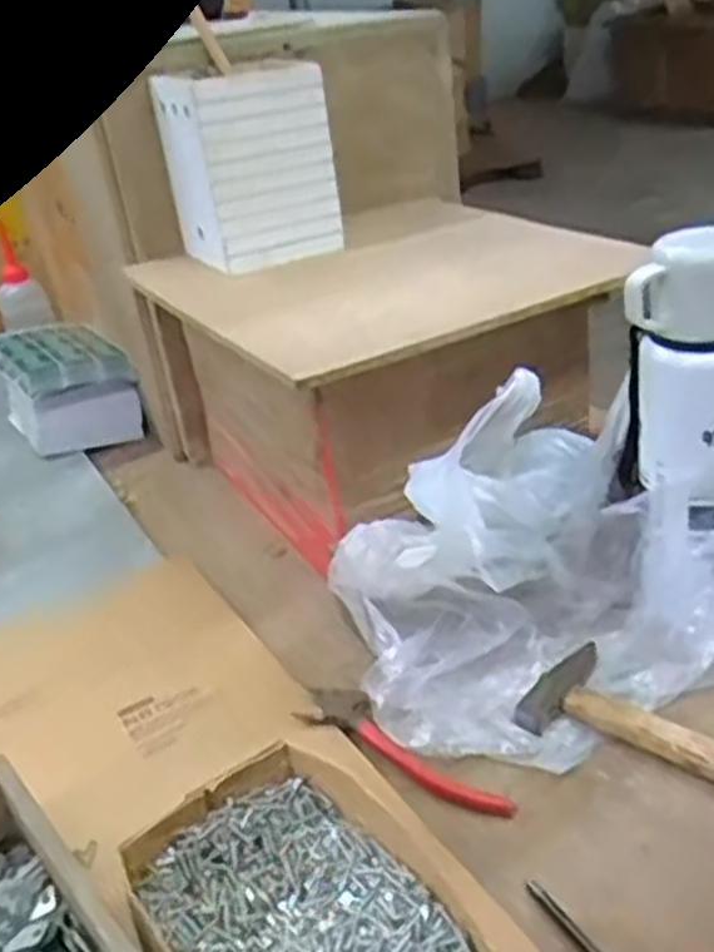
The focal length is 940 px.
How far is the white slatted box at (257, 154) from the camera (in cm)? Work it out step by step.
Endpoints: (234, 70), (264, 268)
Actual span ≈ 16.3 cm
Apparent span = √((264 - 234)² + (268 - 70)²) = 200 px
Depth = focal length × actual span / apparent span = 940 × 16.3 / 200 = 76.6 cm
